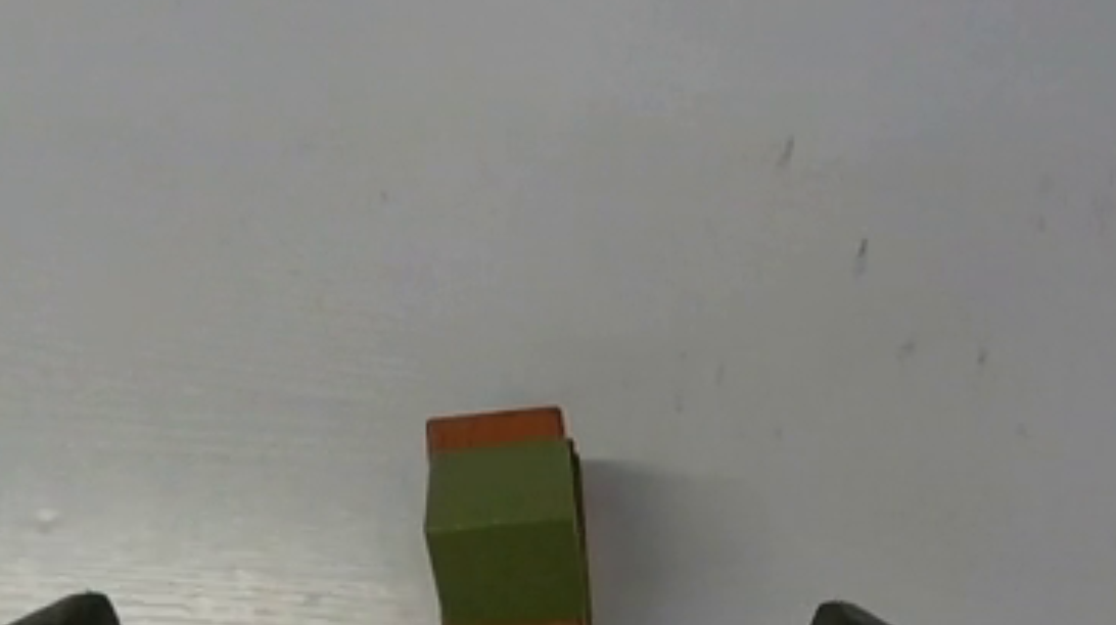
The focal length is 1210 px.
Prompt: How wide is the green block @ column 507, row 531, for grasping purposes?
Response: 3.1 cm

